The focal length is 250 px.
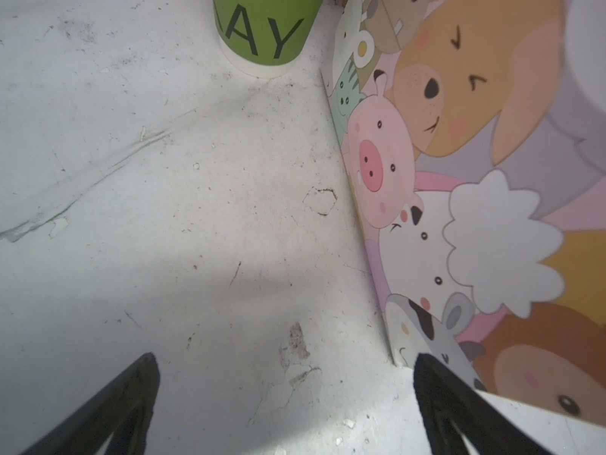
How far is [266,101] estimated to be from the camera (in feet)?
0.605

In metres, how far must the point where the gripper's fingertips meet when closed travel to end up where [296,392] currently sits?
0.055

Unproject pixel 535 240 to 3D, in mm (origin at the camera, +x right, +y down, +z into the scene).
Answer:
(71, 4, 82)

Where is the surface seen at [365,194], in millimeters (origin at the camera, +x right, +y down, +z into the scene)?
(36, -18, 154)

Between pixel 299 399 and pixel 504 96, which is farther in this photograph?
pixel 299 399

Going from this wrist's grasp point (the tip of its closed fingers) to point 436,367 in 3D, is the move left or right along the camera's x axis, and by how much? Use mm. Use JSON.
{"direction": "right", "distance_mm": 50}

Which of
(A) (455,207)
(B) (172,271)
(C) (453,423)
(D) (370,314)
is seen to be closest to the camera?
(C) (453,423)

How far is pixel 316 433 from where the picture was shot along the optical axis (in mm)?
137

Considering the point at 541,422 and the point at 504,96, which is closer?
the point at 504,96

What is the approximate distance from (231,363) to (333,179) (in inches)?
4.90

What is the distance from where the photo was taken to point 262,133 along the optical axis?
176mm

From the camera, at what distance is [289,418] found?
0.441 ft

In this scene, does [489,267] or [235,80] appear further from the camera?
[235,80]

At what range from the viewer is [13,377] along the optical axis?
0.106 m

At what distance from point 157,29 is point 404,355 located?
25.6 cm

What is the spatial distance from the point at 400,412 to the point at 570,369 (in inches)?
3.82

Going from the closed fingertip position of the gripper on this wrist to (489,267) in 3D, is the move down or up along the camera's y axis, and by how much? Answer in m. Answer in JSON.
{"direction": "up", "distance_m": 0.037}

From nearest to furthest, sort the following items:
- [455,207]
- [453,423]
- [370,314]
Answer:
1. [453,423]
2. [455,207]
3. [370,314]

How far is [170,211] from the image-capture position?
0.474 ft

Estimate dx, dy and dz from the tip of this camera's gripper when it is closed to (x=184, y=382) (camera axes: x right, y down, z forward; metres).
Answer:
(-0.053, 0.022, 0.030)

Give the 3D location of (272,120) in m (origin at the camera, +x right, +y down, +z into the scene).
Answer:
(-0.023, -0.072, 0.182)

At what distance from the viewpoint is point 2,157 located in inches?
4.98

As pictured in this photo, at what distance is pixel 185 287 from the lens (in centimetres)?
13.6

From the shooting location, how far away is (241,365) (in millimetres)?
134

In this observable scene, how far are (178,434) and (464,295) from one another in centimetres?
14.0

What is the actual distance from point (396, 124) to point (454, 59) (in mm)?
33

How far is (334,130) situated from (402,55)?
0.266ft
